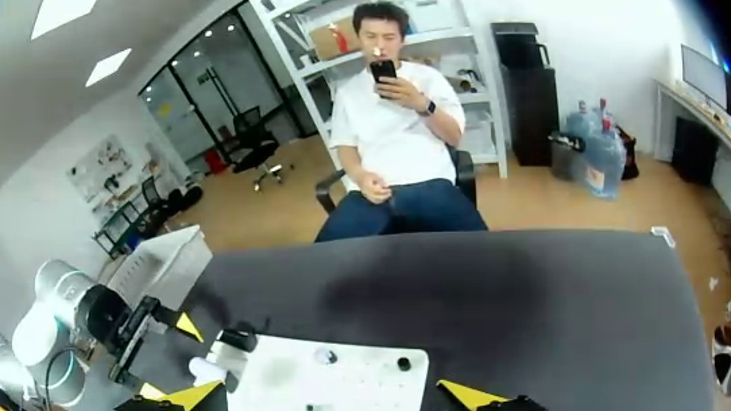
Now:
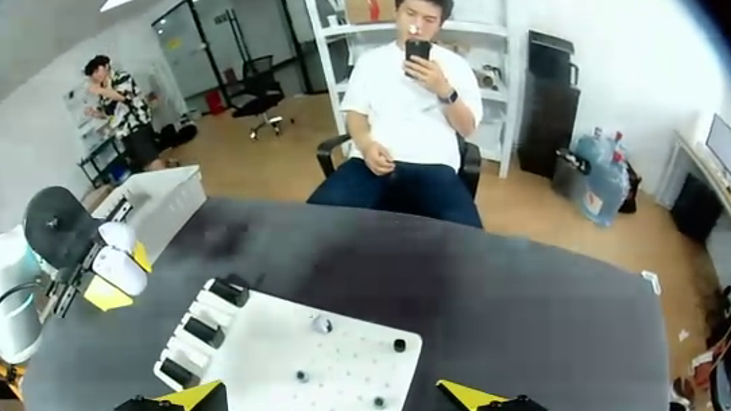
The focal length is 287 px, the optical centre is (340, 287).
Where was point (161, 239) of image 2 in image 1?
[174, 300]
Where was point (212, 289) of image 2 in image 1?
[222, 338]
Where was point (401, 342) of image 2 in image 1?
[405, 361]
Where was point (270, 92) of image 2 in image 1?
[264, 142]
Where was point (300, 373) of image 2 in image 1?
[309, 406]
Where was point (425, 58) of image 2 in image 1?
[393, 76]
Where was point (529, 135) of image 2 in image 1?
[518, 128]
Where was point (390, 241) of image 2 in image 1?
[386, 263]
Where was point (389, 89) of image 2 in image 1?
[370, 116]
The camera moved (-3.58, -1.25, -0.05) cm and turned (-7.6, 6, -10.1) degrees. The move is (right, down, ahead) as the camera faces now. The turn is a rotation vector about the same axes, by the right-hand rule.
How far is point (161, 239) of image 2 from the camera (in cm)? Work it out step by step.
In image 1: (174, 300)
Lens distortion: too large to triangulate
Depth by eye ≈ 46.2 cm
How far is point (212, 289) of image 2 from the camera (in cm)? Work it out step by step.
In image 1: (222, 338)
Lens distortion: too large to triangulate
Depth by eye ≈ 34.1 cm
